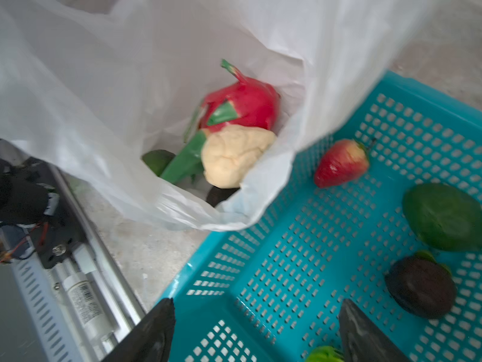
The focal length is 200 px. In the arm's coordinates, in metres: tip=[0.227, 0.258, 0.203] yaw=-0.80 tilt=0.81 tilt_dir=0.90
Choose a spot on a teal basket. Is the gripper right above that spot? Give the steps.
Teal basket: at (258, 290)
Going straight down, the gripper lands at: (274, 281)
Error right in the image ≈ -0.021 m
Error up in the image ≈ -0.012 m
Image right, in the arm's axes = (cos(yaw), sin(yaw)) = (cos(-0.80), sin(-0.80)) = (0.697, -0.717)
Image up, in the arm's axes = (-sin(yaw), cos(yaw)) = (0.717, 0.697)
Move = error right * image right + error up * image up = -0.021 * (0.697, -0.717) + (-0.012) * (0.717, 0.697) = (-0.023, 0.007) m
Target = tip + move = (0.227, 0.258) + (-0.023, 0.007) = (0.204, 0.265) m
Distance to move = sqrt((-0.023)^2 + 0.007^2) = 0.024 m
Lined up (within 0.02 m)? 0.024 >= 0.02, so no
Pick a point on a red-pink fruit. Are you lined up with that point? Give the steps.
Red-pink fruit: at (345, 163)
Going straight down, the gripper lands at: (274, 281)
Error right in the image ≈ 0.095 m
Error up in the image ≈ 0.131 m
Image right, in the arm's axes = (cos(yaw), sin(yaw)) = (cos(-0.80), sin(-0.80)) = (0.697, -0.717)
Image up, in the arm's axes = (-sin(yaw), cos(yaw)) = (0.717, 0.697)
Move = error right * image right + error up * image up = 0.095 * (0.697, -0.717) + 0.131 * (0.717, 0.697) = (0.160, 0.023) m
Target = tip + move = (0.227, 0.258) + (0.160, 0.023) = (0.387, 0.281) m
Distance to move = sqrt(0.160^2 + 0.023^2) = 0.162 m
Lined up (within 0.02 m)? 0.162 >= 0.02, so no
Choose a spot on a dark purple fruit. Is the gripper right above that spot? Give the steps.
Dark purple fruit: at (421, 285)
Going straight down, the gripper lands at: (274, 281)
Error right in the image ≈ 0.153 m
Error up in the image ≈ -0.001 m
Image right, in the arm's axes = (cos(yaw), sin(yaw)) = (cos(-0.80), sin(-0.80)) = (0.697, -0.717)
Image up, in the arm's axes = (-sin(yaw), cos(yaw)) = (0.717, 0.697)
Move = error right * image right + error up * image up = 0.153 * (0.697, -0.717) + (-0.001) * (0.717, 0.697) = (0.106, -0.110) m
Target = tip + move = (0.227, 0.258) + (0.106, -0.110) = (0.333, 0.148) m
Distance to move = sqrt(0.106^2 + (-0.110)^2) = 0.153 m
Lined up (within 0.02 m)? 0.153 >= 0.02, so no
